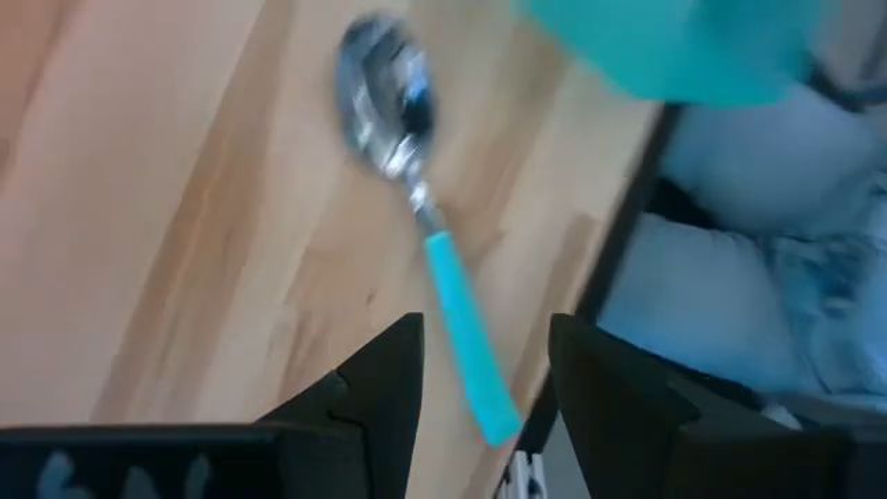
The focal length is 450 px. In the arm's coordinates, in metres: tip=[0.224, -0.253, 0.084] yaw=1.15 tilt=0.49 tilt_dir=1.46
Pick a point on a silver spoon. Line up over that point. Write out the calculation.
Silver spoon: pixel (383, 81)
Where the gripper would land: (375, 260)
Offset right in the picture ≈ 0.004 m
Offset up in the picture ≈ 0.071 m
Picture right, in the arm's axes = (cos(yaw), sin(yaw)) = (cos(1.15), sin(1.15)) = (0.408, 0.913)
Picture up, in the arm's axes = (-sin(yaw), cos(yaw)) = (-0.913, 0.408)
Move = offset right × picture right + offset up × picture up = 0.004 × (0.408, 0.913) + 0.071 × (-0.913, 0.408) = (-0.063, 0.033) m
Goal = tip + move = (0.224, -0.253) + (-0.063, 0.033) = (0.161, -0.220) m
Distance to move = √((-0.063)² + 0.033²) = 0.071 m
Already lined up (within 0.02 m)? 0.071 ≥ 0.02, so no
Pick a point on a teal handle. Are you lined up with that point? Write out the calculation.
Teal handle: pixel (496, 416)
Where the gripper would land: (375, 260)
Offset right in the picture ≈ 0.055 m
Offset up in the picture ≈ -0.082 m
Picture right, in the arm's axes = (cos(yaw), sin(yaw)) = (cos(1.15), sin(1.15)) = (0.408, 0.913)
Picture up, in the arm's axes = (-sin(yaw), cos(yaw)) = (-0.913, 0.408)
Move = offset right × picture right + offset up × picture up = 0.055 × (0.408, 0.913) + (-0.082) × (-0.913, 0.408) = (0.097, 0.017) m
Goal = tip + move = (0.224, -0.253) + (0.097, 0.017) = (0.321, -0.236) m
Distance to move = √(0.097² + 0.017²) = 0.098 m
Lined up (within 0.02 m)? 0.098 ≥ 0.02, so no
